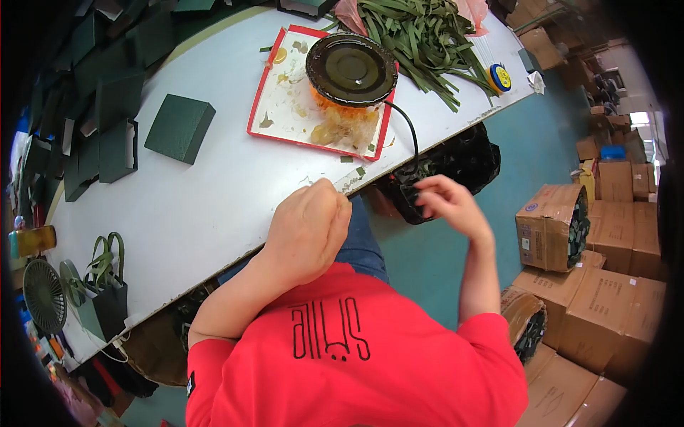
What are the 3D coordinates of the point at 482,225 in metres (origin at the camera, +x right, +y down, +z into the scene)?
(0.230, 0.018, 0.304)

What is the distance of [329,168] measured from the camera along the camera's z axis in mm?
310

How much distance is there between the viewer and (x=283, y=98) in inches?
11.14

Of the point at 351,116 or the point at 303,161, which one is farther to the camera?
the point at 303,161

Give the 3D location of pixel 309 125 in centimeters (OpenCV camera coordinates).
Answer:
(-4.7, -12.8, 29.7)

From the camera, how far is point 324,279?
1.135 feet

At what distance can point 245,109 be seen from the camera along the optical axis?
0.920 ft

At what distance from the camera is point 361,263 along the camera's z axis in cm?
44.5

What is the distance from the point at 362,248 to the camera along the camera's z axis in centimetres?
46.3

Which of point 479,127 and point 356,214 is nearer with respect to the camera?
point 356,214

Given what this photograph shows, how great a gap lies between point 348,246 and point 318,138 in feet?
0.800

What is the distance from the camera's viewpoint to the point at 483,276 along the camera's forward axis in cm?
30.6

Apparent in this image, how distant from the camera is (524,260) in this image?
1.295m

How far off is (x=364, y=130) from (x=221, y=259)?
275 mm

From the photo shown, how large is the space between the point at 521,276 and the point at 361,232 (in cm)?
169.6

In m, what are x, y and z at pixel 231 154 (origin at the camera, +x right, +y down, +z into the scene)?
(-0.160, -0.087, 0.282)

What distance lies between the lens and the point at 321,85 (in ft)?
0.731

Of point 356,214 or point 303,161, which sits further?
point 356,214

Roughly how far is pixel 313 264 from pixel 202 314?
21.0 centimetres

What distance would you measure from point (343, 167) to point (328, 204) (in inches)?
5.59

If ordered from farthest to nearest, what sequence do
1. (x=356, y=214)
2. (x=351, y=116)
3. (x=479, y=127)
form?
(x=479, y=127)
(x=356, y=214)
(x=351, y=116)

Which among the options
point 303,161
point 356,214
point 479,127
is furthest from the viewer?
point 479,127

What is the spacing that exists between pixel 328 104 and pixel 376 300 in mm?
255
